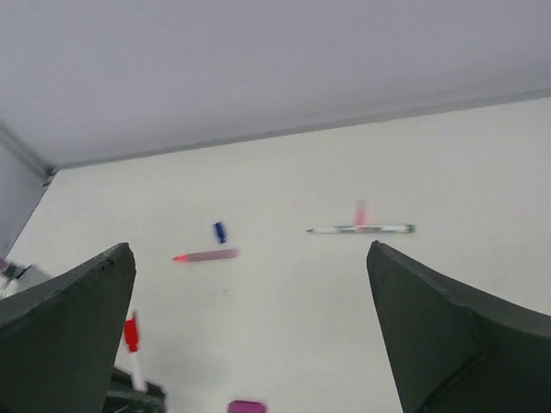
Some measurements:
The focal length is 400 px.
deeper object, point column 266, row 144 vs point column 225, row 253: point column 266, row 144
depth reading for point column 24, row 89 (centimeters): 69
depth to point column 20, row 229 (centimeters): 82
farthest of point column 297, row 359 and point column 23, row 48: point column 23, row 48
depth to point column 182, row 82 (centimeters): 63
